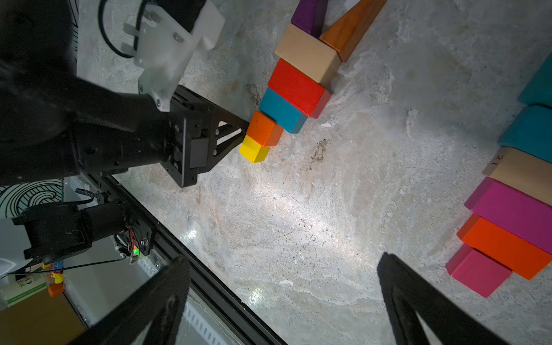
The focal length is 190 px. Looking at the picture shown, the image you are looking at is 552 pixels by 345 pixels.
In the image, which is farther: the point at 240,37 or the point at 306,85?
the point at 240,37

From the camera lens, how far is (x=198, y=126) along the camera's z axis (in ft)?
0.559

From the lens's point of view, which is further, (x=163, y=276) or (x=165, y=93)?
(x=165, y=93)

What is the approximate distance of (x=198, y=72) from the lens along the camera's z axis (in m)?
0.282

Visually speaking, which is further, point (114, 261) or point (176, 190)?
point (114, 261)

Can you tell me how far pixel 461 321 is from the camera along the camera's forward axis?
0.197 ft

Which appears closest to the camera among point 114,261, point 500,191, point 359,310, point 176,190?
point 500,191

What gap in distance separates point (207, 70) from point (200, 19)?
0.507ft

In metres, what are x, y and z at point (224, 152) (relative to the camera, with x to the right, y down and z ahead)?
(-0.064, -0.019, 0.221)

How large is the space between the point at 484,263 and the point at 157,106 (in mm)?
297

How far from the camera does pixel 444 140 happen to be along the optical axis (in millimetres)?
174

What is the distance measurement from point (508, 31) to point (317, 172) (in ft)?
0.608

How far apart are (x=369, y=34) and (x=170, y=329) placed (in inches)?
9.98

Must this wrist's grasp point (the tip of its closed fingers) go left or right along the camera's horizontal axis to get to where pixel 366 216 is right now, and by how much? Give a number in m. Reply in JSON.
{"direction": "right", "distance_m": 0.091}

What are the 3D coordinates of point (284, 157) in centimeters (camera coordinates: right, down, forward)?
(0.5, -1.5, 24.0)

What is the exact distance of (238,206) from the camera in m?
0.277

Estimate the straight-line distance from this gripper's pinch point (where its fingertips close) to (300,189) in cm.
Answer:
14.5

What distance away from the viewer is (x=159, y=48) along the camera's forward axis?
0.138 metres

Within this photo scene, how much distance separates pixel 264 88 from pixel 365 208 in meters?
0.176

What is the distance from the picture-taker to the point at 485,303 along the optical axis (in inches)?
6.85

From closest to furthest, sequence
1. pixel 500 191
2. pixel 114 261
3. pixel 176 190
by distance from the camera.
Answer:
pixel 500 191, pixel 176 190, pixel 114 261

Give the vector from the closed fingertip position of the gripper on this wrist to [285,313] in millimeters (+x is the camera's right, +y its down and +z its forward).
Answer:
(6, 130, 168)

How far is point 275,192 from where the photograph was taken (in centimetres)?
25.0

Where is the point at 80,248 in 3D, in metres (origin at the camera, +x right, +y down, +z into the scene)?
(-0.345, 0.125, 0.333)

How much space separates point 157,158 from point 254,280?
0.667 ft

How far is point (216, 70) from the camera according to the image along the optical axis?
0.269m

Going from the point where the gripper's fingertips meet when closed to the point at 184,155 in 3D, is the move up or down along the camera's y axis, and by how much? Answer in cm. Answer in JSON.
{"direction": "up", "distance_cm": 6.3}
